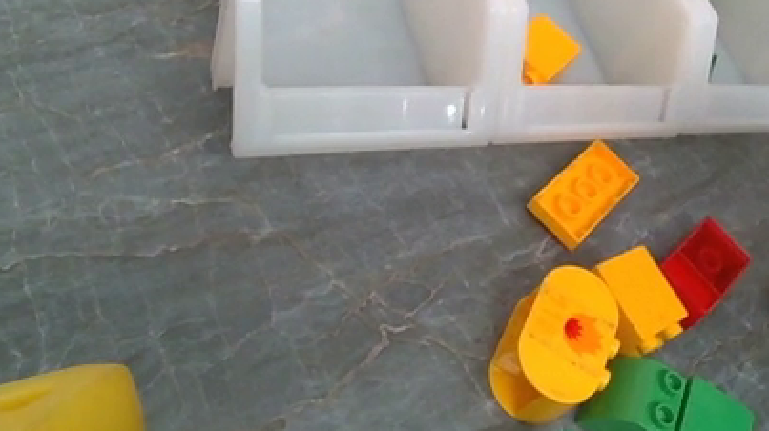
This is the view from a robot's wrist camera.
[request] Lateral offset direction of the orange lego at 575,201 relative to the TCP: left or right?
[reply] Right
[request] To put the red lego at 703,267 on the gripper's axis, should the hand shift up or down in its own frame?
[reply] Down
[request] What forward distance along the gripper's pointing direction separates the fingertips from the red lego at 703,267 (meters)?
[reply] About 0.240 meters
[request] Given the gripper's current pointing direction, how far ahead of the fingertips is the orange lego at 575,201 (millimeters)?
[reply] About 260 millimeters
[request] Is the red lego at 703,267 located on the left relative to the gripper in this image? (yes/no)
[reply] No
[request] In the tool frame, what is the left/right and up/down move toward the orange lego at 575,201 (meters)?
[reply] Right 0.037 meters; down 0.132 meters
